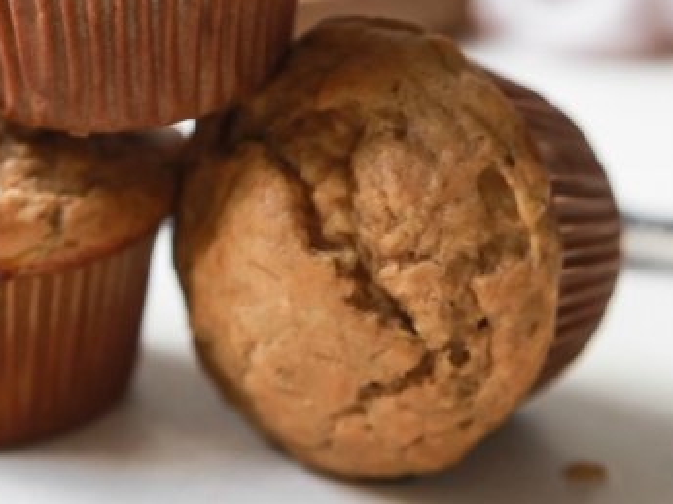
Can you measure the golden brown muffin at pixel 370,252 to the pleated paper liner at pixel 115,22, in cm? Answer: Around 5.0 cm
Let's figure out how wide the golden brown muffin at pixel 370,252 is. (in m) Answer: Around 0.067 m
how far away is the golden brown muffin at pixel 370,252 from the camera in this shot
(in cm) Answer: Around 42.6 cm
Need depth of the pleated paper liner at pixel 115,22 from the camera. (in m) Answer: Around 0.428 m
